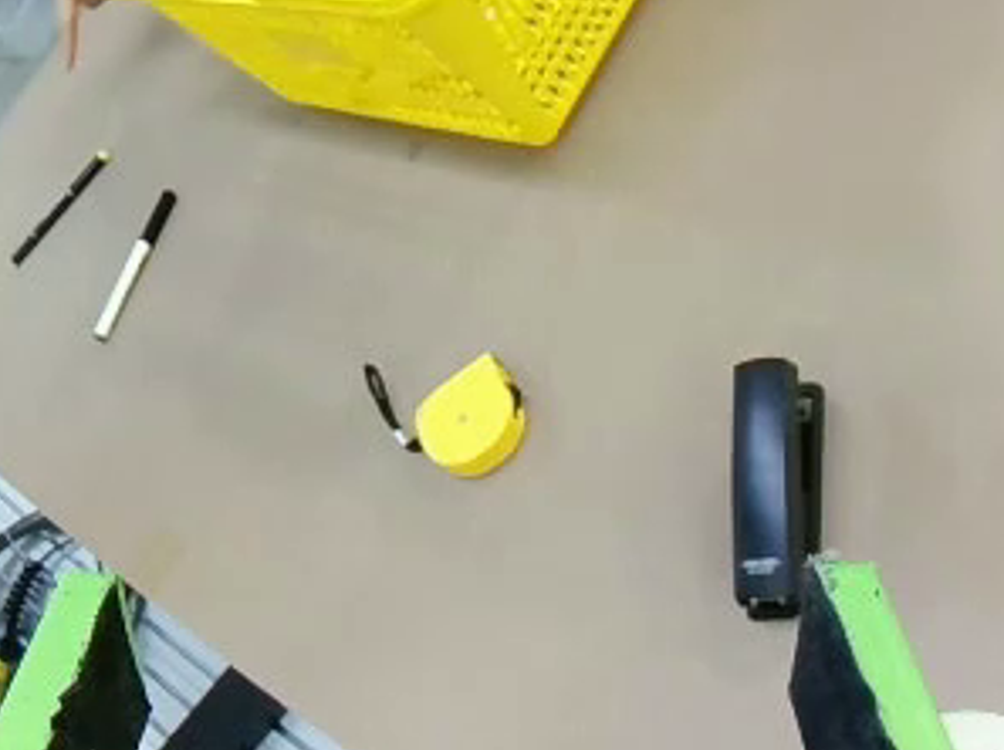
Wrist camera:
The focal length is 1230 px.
Suppose someone exchanges the positions of the black stapler at column 772, row 481 and the small yellow tape measure at column 468, row 417; where would the small yellow tape measure at column 468, row 417 sit relative to the black stapler at column 772, row 481 in the photo, right or left?

right

If a reach ended at the small yellow tape measure at column 468, row 417 instead of the black stapler at column 772, row 481, which way must the arm go to fix it, right or left?

right

Using a depth slice that isolates whichever of the black cap at column 163, row 214 and the black stapler at column 772, row 481 is nearer, would the slice contain the black stapler at column 772, row 481?

yes

With only the camera's flash lighting them and equally reflective surfaces, which should I tell someone will look dimmer, the small yellow tape measure at column 468, row 417 or the black cap at column 163, row 214?

the black cap

If the centre marker had to be moved to sit on the black cap at column 163, row 214, should the marker go right or left?

left

After a quarter turn clockwise of the image, which of the black cap at column 163, row 214 or the black stapler at column 772, row 481 lies closer to the right edge?

the black cap

